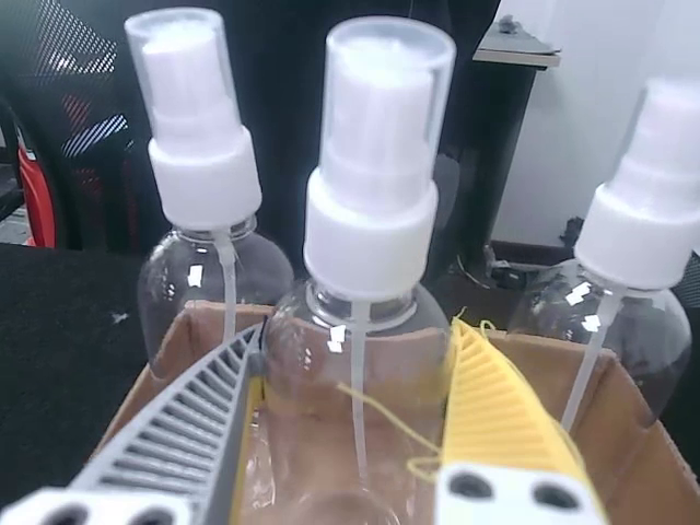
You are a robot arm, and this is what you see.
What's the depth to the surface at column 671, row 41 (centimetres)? about 123.7 centimetres
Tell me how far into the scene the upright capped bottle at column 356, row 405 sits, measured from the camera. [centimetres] about 10.6 centimetres
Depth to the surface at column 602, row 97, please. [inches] about 56.1 inches
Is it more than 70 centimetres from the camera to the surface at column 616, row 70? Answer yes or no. yes
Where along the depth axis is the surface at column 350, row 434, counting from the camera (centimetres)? about 11.0 centimetres
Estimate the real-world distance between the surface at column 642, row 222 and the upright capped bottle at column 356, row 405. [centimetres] about 7.0 centimetres
